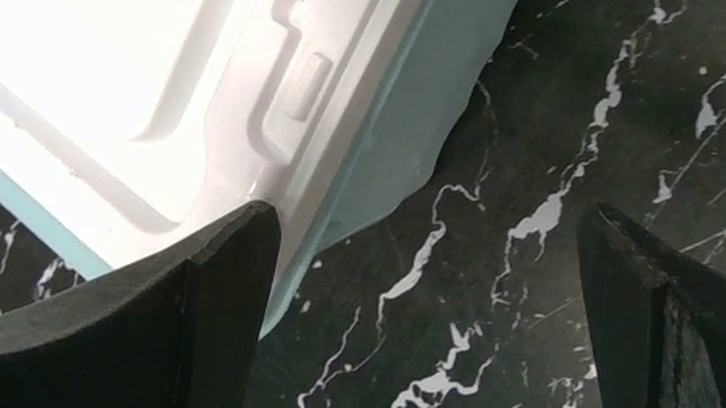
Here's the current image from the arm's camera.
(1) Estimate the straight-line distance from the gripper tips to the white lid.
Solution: ~86 mm.
